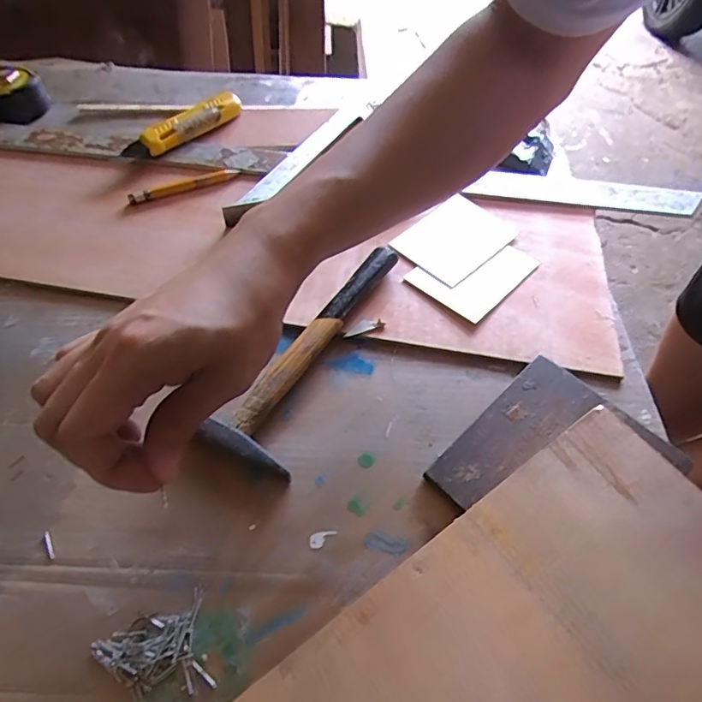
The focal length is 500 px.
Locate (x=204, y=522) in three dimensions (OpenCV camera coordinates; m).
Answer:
(-0.085, 0.099, 0.286)

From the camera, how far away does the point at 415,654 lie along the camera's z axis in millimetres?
228

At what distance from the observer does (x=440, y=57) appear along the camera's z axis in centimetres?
31.2

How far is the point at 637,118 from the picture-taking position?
197.6 centimetres

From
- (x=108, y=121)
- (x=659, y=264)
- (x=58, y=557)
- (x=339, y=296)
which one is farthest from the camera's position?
(x=659, y=264)

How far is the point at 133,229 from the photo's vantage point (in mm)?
425

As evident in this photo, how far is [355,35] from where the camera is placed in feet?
6.068

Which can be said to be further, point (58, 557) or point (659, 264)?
point (659, 264)

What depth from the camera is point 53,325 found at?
0.366 m

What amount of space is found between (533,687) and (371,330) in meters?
0.232

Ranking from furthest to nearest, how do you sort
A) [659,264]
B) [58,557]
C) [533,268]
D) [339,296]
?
1. [659,264]
2. [533,268]
3. [339,296]
4. [58,557]

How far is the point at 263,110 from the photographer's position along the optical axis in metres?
0.547

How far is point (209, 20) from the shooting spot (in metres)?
1.203

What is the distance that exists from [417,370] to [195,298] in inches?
7.11

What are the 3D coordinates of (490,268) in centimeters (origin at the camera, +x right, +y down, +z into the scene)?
(11.6, -6.9, 41.4)

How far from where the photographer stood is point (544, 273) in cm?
41.4

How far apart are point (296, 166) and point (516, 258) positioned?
0.220 m

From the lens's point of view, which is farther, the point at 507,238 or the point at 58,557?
the point at 507,238

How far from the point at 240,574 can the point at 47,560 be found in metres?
0.107

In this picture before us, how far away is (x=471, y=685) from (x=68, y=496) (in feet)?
0.787

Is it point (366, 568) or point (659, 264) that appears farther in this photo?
point (659, 264)

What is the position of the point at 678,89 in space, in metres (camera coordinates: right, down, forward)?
(1.471, -1.175, 2.229)

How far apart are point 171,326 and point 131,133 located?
398 millimetres
